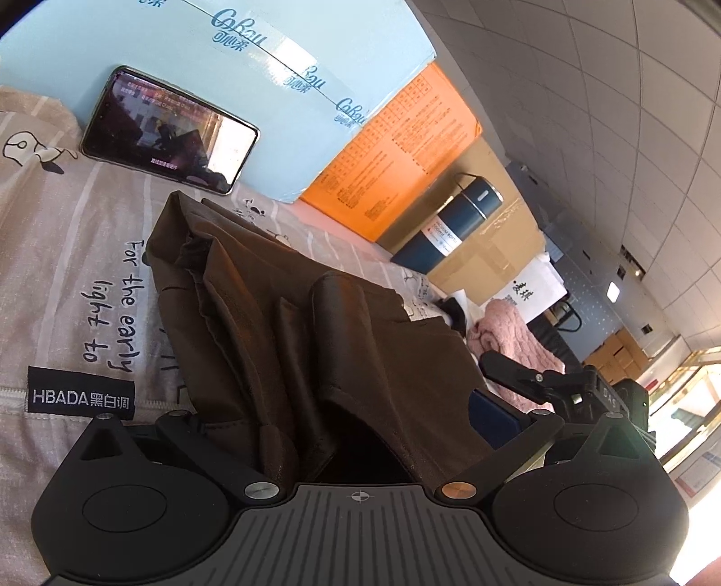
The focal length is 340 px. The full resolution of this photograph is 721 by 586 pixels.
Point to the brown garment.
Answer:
(253, 307)

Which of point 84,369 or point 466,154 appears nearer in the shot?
point 84,369

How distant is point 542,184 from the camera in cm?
513.6

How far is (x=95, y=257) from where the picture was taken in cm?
13.0

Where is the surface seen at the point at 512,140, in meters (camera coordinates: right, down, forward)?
(2.532, -2.866, 4.744)

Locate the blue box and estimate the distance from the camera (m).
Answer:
(315,40), 0.233 m

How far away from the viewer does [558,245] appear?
5427 mm

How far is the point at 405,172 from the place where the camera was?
0.500 metres

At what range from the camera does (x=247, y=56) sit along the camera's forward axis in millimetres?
212

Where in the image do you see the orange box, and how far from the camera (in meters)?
[397,153], 0.470 meters

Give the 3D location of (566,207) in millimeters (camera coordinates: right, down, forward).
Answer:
(3582, -1812, 4917)

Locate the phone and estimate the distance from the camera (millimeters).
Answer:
[166,131], 212 millimeters

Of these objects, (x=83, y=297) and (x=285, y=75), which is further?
(x=285, y=75)

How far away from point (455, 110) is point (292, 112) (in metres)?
0.284

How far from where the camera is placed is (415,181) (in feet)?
1.708

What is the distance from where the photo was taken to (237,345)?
11.6cm

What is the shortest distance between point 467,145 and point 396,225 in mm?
191

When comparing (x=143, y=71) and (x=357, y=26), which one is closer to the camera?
(x=143, y=71)

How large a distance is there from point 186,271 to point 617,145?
3.562m

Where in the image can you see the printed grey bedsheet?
[67,280]

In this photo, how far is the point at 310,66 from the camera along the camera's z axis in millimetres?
255

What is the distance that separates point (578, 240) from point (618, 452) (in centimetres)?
625.2
